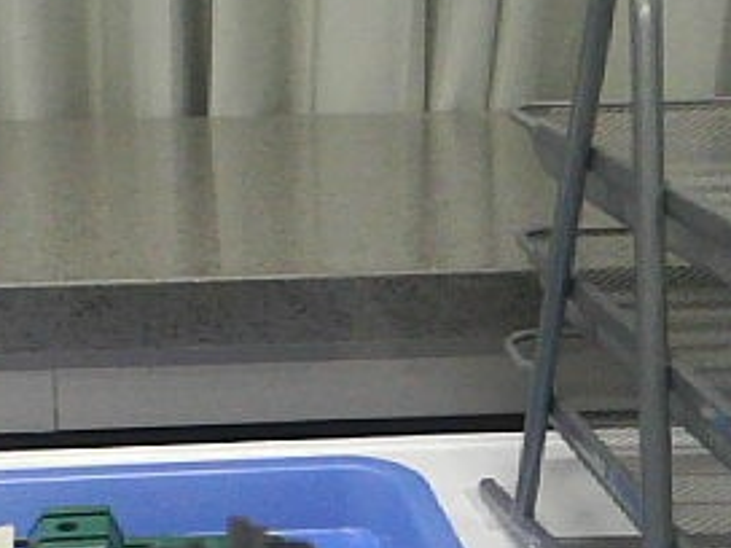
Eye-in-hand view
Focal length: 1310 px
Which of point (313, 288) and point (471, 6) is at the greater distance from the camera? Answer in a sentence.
My answer is point (471, 6).
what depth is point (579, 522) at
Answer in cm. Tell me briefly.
Looks like 63 cm.
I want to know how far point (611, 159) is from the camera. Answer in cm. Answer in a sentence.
It's 51 cm away.
